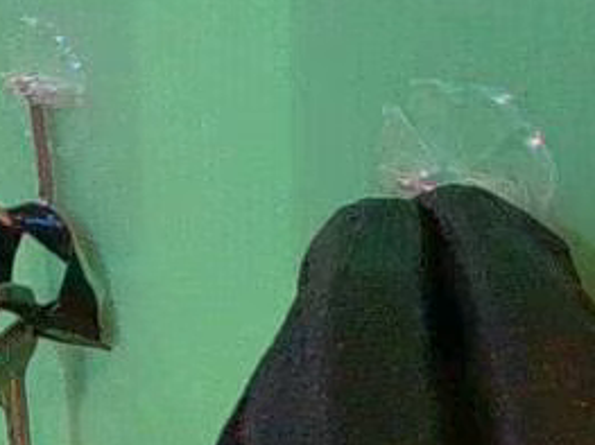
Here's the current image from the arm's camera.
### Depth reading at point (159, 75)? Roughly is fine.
~14 cm

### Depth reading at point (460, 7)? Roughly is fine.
~10 cm

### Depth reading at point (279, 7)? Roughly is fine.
~12 cm

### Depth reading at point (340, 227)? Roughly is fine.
~10 cm

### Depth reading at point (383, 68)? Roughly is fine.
~11 cm

